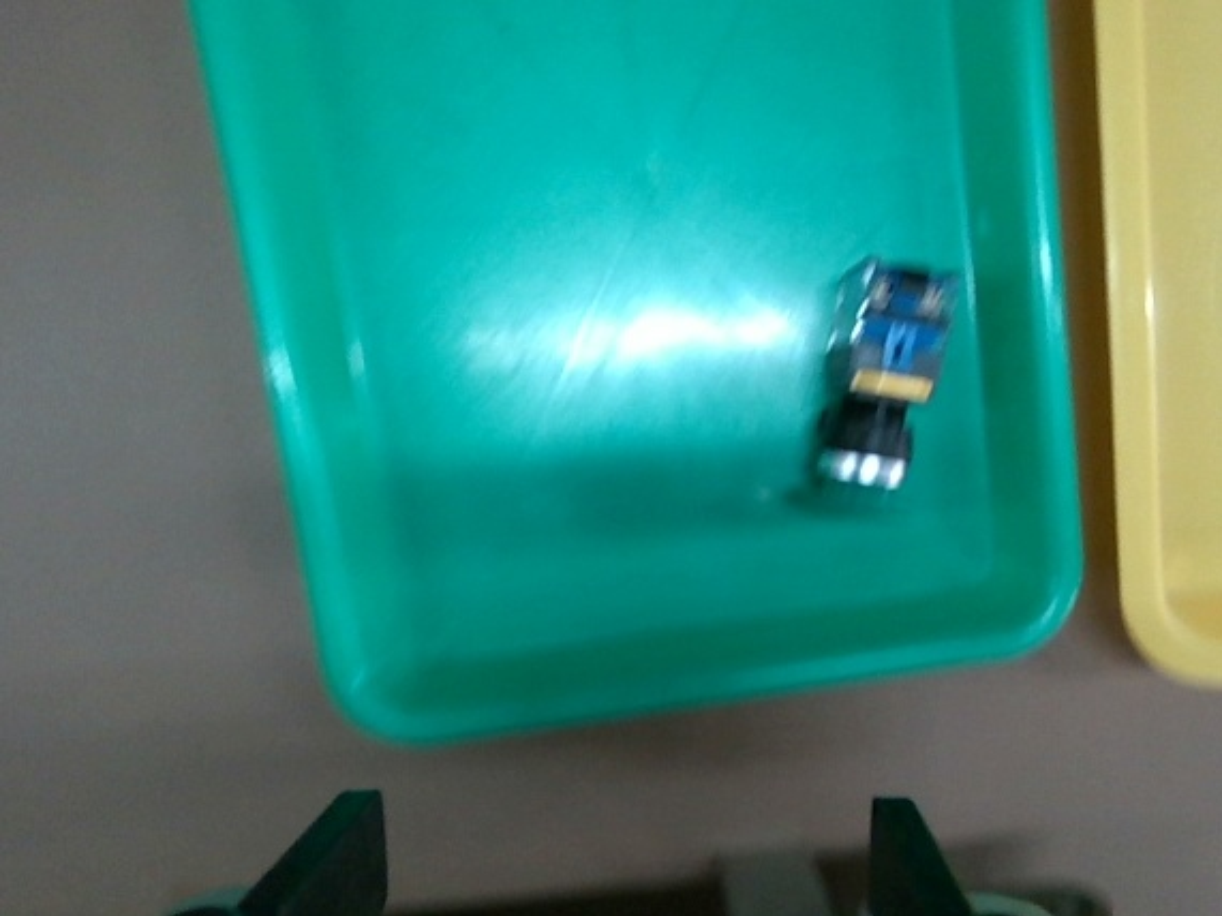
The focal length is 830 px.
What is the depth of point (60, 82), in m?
0.26
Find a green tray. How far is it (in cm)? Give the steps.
Position in the image: (553, 234)
Opposite edges: (266, 373), (1063, 321)
Size in pixels = √((1063 − 266)² + (373 − 321)²) = 799 px
Actual size ≈ 25.0 cm
Depth = focal length × actual size ÷ size in pixels = 830 × 25.0 ÷ 799 = 26.0 cm
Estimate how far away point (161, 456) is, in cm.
27.9
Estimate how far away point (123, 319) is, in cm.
27.2
